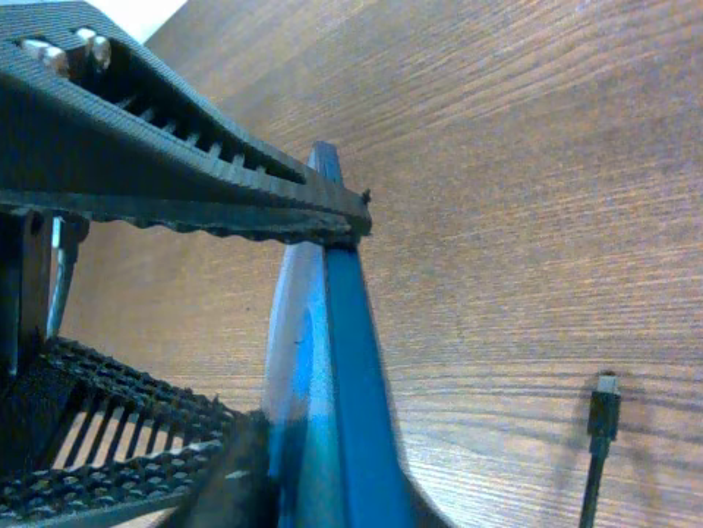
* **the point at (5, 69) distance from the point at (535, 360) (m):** 0.219
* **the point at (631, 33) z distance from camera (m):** 0.214
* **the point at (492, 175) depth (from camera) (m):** 0.248
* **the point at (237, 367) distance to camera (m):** 0.362
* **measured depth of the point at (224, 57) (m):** 0.435
